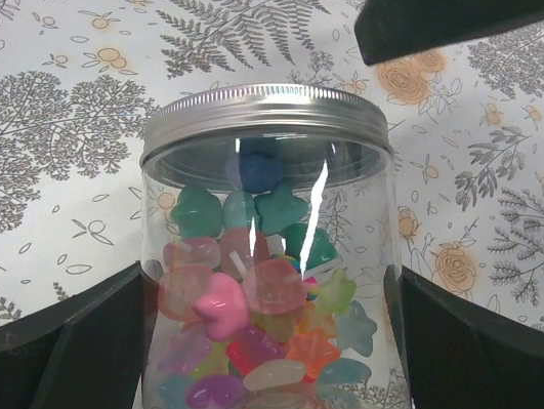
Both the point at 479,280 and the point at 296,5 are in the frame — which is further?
the point at 296,5

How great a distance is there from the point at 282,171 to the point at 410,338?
0.064 meters

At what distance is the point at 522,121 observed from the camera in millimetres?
311

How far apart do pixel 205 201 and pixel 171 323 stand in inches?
1.29

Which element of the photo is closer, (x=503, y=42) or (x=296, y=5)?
(x=296, y=5)

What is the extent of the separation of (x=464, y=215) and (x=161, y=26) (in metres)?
0.220

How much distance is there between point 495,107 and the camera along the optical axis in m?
0.309

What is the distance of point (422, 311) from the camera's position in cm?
10.9

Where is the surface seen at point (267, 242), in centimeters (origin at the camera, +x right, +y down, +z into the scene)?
(-0.1, 0.9, 9.9)

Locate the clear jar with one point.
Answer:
(273, 404)

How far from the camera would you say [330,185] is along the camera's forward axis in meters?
0.105

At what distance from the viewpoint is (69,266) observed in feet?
0.560

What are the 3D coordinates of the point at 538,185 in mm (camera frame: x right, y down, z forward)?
(189, -14, 282)

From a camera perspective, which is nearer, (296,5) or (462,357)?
(462,357)

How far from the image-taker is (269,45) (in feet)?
0.878

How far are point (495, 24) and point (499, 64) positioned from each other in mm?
261

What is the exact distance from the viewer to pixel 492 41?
0.350 m

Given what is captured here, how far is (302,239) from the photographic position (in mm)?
100
